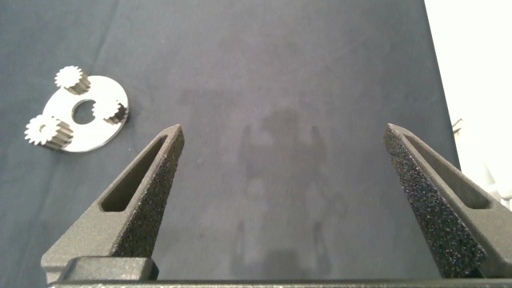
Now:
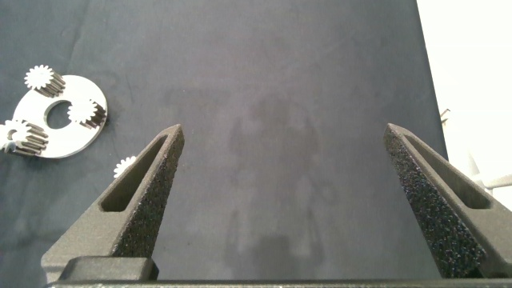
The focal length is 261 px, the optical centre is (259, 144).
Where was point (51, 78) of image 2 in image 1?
[80, 78]
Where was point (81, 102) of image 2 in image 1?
[104, 100]
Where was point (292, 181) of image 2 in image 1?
[302, 178]
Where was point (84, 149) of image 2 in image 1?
[105, 144]
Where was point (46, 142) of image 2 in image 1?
[71, 137]
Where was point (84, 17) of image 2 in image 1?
[110, 23]
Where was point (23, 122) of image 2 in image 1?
[52, 117]
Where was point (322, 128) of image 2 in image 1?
[332, 128]
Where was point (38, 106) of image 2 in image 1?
[65, 103]
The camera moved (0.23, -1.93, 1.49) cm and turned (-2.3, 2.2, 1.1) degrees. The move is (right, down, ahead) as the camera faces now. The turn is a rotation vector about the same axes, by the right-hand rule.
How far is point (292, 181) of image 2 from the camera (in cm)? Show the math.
In image 1: (302, 178)
Lens distortion: small
With the camera's turn undone = (302, 178) rotated by (2.3, -2.2, -1.1) degrees = (292, 167)
Shift in y = 167 - 181 = -14 px
Pixels from centre = 167 - 144 = 23 px
Depth = (focal length * move down - pixels from centre * move ahead) / shift = (261 * (-1.93) - 23 * 1.49) / (-14) = (-503.73 - 34.27) / (-14) = -538 / (-14) = 38.4 cm
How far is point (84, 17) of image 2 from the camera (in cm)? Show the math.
In image 1: (110, 23)
Lens distortion: small
With the camera's turn undone = (110, 23) rotated by (2.3, -2.2, -1.1) degrees = (91, 10)
Shift in x = 91 - 84 = 7 px, too small to triangulate
Depth: about 47.5 cm
